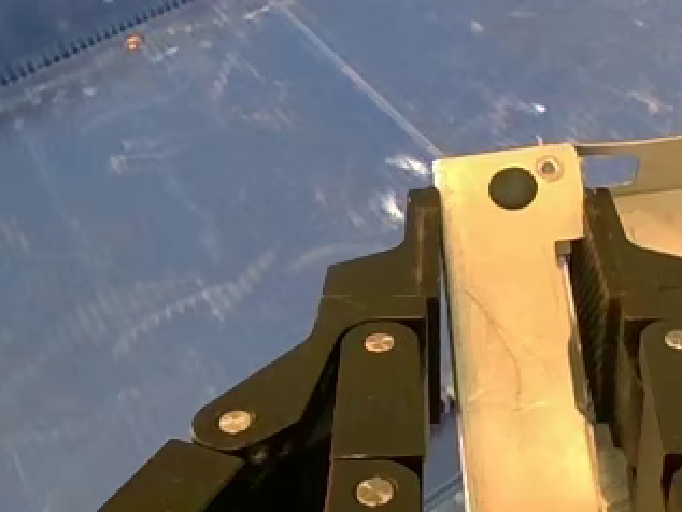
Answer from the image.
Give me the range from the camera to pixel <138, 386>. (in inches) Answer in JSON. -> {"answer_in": 9.5}
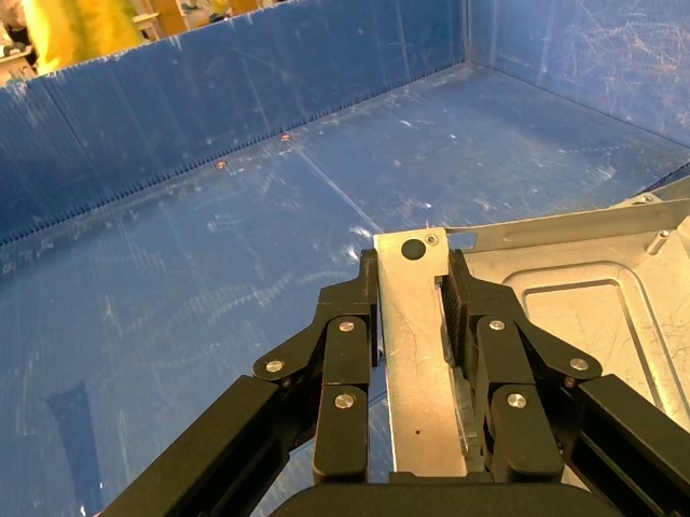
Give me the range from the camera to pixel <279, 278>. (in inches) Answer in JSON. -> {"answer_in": 10.0}
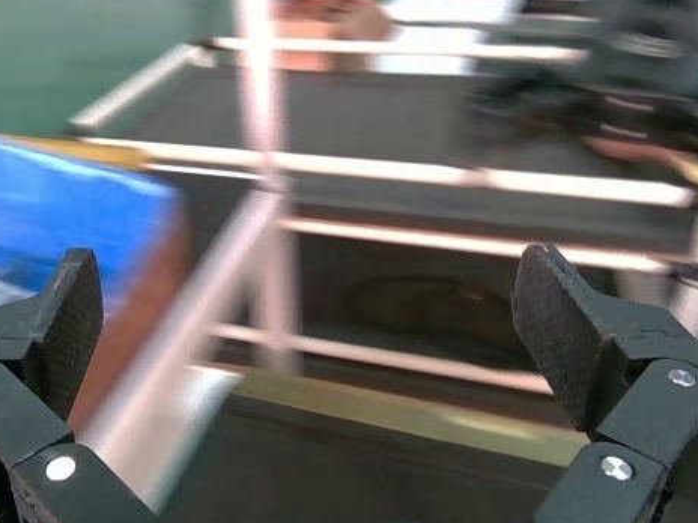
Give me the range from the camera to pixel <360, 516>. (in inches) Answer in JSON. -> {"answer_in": 21.1}
